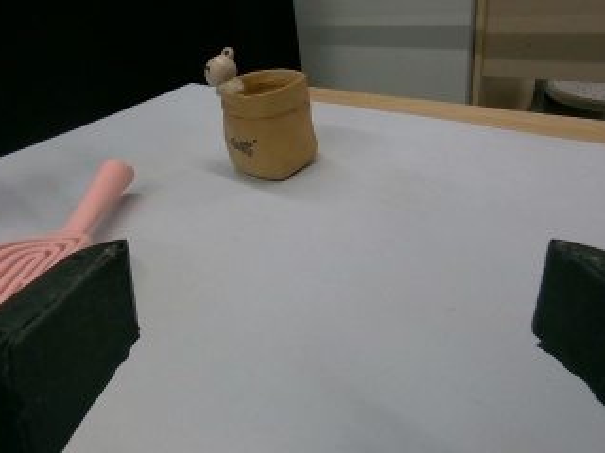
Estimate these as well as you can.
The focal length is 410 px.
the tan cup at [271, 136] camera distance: 33.2 centimetres
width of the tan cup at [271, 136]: 7.2 centimetres
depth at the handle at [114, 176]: 35.3 centimetres
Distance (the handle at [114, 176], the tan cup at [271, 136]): 14.1 centimetres
